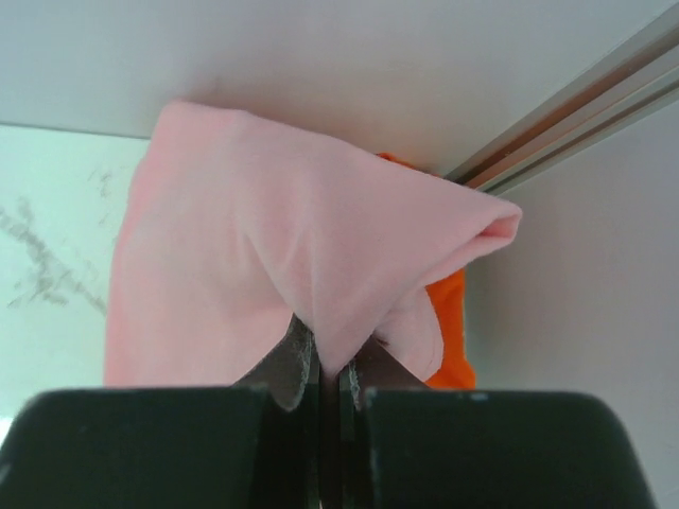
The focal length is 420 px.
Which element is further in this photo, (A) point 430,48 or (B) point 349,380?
(A) point 430,48

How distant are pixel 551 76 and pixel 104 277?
1.029 feet

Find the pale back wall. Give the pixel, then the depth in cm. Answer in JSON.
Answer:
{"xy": [318, 53], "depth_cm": 21.9}

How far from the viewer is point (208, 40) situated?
209 millimetres

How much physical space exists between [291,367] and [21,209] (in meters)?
0.289

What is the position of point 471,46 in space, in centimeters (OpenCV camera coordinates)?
(6.9, -10.8, 21.2)

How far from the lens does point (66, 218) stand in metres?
0.287

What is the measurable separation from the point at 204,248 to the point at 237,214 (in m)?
0.030

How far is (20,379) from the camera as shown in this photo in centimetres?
26.3

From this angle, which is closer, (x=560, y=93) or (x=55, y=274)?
(x=560, y=93)

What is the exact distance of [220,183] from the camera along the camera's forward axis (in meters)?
0.180

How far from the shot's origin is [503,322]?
33.0 cm

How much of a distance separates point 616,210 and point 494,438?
0.838 feet

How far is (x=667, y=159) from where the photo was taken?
0.686 feet

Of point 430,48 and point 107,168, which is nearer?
point 430,48

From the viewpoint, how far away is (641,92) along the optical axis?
0.714 ft

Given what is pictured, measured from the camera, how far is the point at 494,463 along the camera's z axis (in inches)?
1.19

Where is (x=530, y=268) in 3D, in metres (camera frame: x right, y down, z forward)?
(0.142, 0.010, 0.303)
